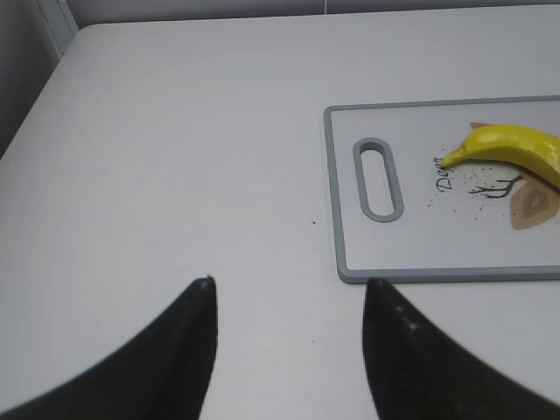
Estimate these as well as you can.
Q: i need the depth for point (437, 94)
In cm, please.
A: 51.4cm.
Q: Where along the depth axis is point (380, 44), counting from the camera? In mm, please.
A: 585mm.
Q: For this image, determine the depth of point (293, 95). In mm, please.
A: 530mm.
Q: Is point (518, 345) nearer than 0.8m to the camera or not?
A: Yes.
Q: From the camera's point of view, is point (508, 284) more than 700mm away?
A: No.
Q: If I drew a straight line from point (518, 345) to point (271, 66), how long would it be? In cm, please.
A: 42.2cm.
